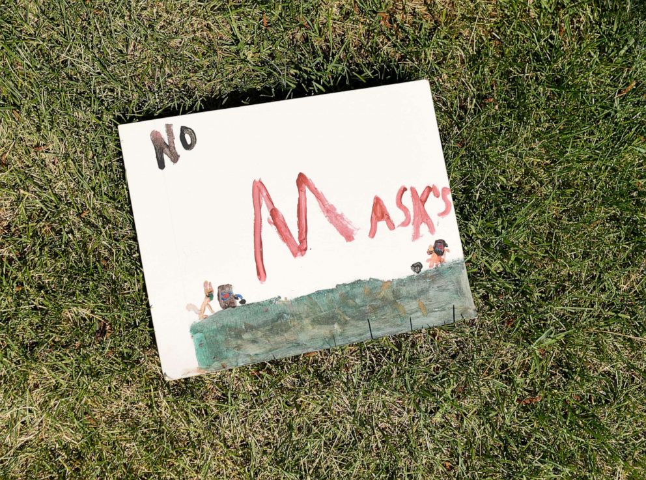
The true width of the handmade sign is 48.0 centimetres.
